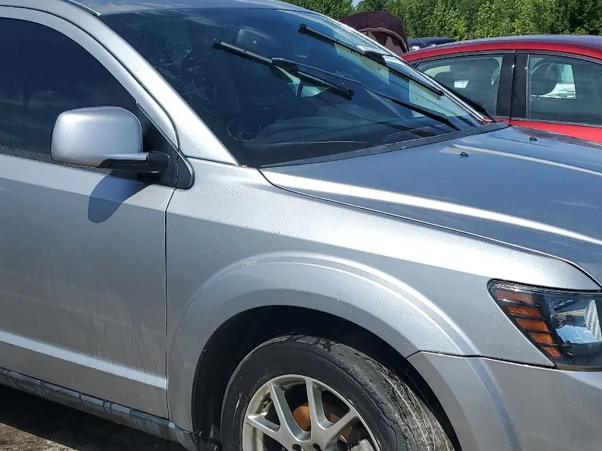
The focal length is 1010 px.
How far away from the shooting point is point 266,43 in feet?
12.6

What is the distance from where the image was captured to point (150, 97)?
336 centimetres

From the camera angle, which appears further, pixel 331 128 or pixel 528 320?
pixel 331 128

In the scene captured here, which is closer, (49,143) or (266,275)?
(266,275)

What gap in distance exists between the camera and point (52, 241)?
3480mm

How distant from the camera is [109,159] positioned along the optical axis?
313 cm

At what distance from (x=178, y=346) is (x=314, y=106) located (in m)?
1.00

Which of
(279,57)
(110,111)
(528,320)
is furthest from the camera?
(279,57)

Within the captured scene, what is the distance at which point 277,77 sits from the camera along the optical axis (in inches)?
144

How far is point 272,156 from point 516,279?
100 centimetres

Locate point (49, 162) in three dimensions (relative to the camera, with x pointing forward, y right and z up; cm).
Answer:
(356, -89, 22)

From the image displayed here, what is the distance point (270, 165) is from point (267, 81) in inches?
22.1

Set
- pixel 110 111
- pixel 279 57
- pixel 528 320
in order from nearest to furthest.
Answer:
pixel 528 320 → pixel 110 111 → pixel 279 57

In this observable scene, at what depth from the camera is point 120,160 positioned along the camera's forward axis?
10.3ft

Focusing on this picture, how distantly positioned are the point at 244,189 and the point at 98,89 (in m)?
0.76

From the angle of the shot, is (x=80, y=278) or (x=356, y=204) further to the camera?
(x=80, y=278)

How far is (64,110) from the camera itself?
11.8 feet

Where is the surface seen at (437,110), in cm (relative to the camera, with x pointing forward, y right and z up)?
(400, 53, 44)

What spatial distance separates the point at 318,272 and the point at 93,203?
0.95 metres

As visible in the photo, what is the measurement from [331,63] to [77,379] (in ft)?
5.04

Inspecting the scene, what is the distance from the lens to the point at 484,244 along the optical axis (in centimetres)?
263

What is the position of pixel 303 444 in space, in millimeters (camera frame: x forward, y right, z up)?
(2956, 8, -647)

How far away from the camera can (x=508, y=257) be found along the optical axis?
2.58 metres
